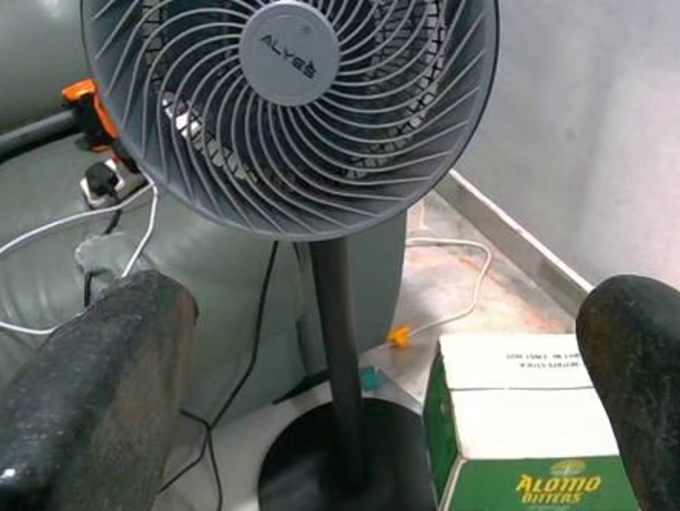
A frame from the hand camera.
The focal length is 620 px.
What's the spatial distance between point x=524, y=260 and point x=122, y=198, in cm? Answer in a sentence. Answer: From point x=524, y=260 to point x=122, y=198 it is 74.0 centimetres.
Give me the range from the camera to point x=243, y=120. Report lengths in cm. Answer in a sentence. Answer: The estimated depth of point x=243, y=120 from the camera is 39.1 centimetres.
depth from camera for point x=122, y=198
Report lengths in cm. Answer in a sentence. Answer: In this image, the depth of point x=122, y=198 is roughly 75.5 centimetres.
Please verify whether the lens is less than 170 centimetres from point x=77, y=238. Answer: Yep.
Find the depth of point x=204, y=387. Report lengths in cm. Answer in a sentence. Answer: The depth of point x=204, y=387 is 73.6 centimetres.
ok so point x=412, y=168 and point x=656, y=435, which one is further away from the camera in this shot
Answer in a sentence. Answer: From the camera's viewpoint, the farther of point x=412, y=168 and point x=656, y=435 is point x=412, y=168.
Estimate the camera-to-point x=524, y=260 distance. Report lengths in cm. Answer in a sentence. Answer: Along the camera's viewing axis, point x=524, y=260 is 116.9 centimetres out.
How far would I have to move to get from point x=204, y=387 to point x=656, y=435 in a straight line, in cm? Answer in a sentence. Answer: The distance separating point x=204, y=387 and point x=656, y=435 is roughly 70.2 centimetres.
